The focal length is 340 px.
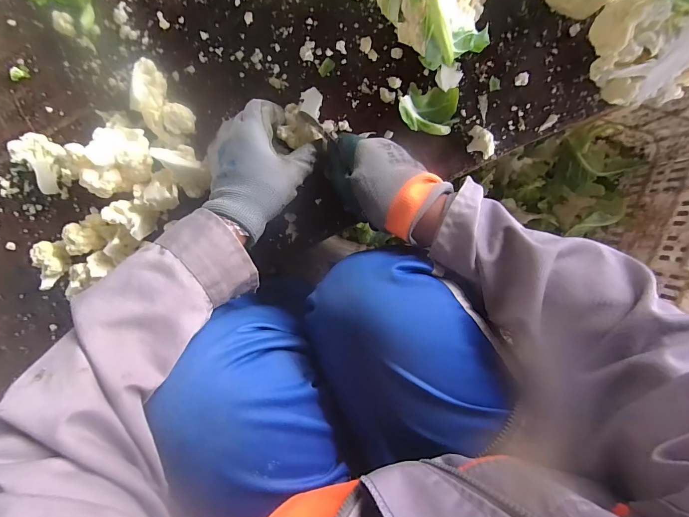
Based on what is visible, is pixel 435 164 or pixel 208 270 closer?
pixel 208 270

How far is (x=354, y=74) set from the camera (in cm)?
38.0

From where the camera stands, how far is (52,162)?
0.401 meters

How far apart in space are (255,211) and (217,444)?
0.622 ft

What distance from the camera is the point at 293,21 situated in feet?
1.242

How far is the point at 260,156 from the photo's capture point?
0.307 meters

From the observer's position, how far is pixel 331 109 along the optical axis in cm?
38.5

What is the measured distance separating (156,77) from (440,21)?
11.89 inches

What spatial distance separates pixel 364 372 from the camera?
0.921 feet

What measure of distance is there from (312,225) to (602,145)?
22.24 inches

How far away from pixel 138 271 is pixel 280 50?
0.284 m

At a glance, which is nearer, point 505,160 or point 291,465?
point 291,465

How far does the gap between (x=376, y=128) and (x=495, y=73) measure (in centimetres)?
13.9

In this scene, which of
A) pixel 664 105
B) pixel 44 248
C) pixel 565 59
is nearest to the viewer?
pixel 565 59

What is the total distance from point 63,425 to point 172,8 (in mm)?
423

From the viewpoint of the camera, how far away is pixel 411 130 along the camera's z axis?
0.374m

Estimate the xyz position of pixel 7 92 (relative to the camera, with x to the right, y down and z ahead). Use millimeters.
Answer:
(-399, -196, 414)

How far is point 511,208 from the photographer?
0.583 m

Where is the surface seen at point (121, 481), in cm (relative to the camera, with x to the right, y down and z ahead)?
(-14.9, 15.0, 23.0)

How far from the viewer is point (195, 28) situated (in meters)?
0.388

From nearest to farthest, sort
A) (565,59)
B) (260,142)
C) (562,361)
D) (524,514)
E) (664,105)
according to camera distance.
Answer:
1. (524,514)
2. (562,361)
3. (260,142)
4. (565,59)
5. (664,105)

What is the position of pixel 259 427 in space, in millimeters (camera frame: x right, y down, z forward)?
(-67, 134, 269)
